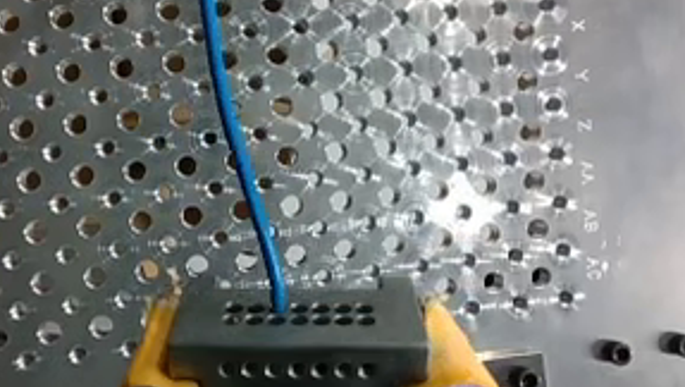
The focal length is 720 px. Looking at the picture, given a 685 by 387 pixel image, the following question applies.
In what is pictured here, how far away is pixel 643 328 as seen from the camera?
313mm

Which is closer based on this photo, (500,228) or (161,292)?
(161,292)

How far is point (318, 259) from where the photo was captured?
289 mm

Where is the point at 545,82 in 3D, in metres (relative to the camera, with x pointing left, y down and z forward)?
(-0.082, -0.045, 0.302)

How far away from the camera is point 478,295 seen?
0.300 metres

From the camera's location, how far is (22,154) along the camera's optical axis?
26.8cm

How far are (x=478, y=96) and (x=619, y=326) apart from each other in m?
0.114

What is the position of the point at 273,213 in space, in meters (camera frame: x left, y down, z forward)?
(0.028, 0.008, 0.285)

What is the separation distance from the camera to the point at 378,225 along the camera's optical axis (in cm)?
29.2

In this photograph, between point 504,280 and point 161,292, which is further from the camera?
point 504,280

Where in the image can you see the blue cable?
(225,111)

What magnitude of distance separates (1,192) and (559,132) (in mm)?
223

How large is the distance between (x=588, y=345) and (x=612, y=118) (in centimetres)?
9.5

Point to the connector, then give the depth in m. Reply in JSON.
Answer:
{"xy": [304, 354], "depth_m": 0.106}

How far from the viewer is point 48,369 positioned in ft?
0.893

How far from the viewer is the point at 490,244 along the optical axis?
11.82 inches

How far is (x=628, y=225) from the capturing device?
310mm

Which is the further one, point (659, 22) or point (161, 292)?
point (659, 22)

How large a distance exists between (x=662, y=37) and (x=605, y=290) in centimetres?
10.6
